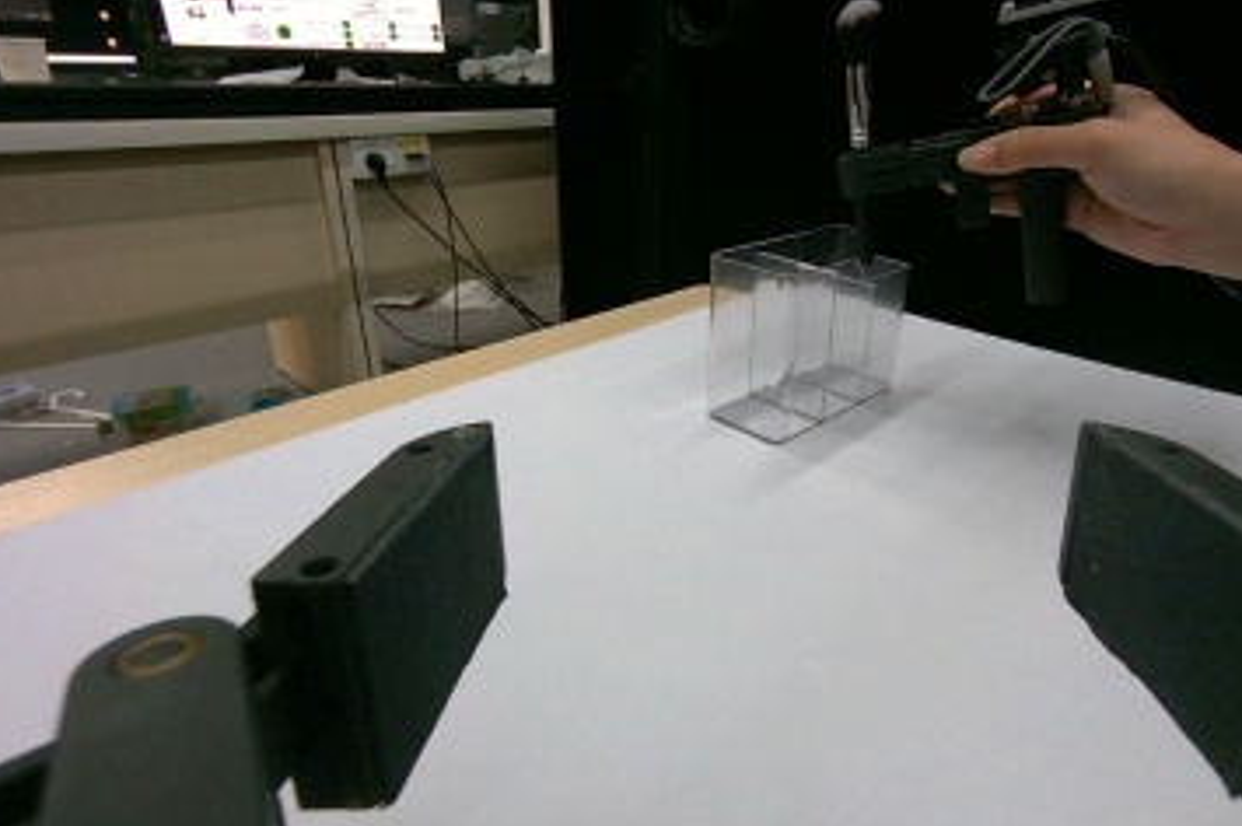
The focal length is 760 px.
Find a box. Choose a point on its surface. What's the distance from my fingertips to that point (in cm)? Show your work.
Where the fingertips would meet: at (788, 463), depth ≈ 11.4 cm
Box: at (802, 302), depth ≈ 41.2 cm
Forward = object depth - fingertip depth = 41.2 - 11.4 = 29.8 cm
Right of the fingertips ≈ 3.3 cm
Down from the fingertips ≈ -6.7 cm
Total distance = √(forward² + right² + down²) = √(29.8² + 3.3² + (-6.7)²) = 30.7 cm
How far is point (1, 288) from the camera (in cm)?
119.0
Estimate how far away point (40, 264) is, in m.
1.212
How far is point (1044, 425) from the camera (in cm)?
47.8
